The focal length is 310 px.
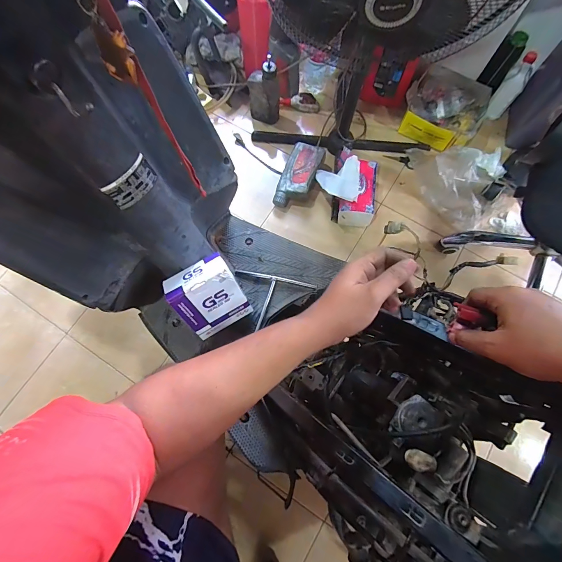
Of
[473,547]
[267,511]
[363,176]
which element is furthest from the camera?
[363,176]

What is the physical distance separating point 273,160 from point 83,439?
1.210 meters

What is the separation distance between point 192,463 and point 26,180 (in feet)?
1.414

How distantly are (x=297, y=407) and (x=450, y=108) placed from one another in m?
1.133

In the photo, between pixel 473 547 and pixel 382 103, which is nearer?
pixel 473 547

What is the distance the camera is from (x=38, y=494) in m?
0.194

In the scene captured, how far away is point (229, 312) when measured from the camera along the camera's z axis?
637 mm

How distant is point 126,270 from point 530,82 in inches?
54.76

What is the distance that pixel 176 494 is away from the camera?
0.355m

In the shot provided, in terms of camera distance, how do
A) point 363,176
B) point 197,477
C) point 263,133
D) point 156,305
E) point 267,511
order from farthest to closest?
point 263,133 > point 363,176 > point 267,511 > point 156,305 > point 197,477

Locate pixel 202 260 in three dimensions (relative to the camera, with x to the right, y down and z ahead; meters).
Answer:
(-0.153, -0.040, 0.606)

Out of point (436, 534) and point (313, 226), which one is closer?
point (436, 534)

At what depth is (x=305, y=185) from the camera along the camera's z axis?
1.004 meters

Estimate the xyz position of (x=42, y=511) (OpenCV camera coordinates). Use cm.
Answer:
(-14.4, 13.9, 18.7)

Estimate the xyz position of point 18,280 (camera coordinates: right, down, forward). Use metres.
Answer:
(-0.809, -0.002, 0.955)

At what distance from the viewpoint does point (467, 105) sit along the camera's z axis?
1.093 m

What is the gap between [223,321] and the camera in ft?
2.117

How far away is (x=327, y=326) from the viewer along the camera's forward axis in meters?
0.326

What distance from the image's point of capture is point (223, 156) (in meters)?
0.603

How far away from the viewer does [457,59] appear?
1.067 m

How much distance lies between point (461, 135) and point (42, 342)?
4.861 feet

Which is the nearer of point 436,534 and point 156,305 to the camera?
point 436,534

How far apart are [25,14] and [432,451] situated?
0.639 metres
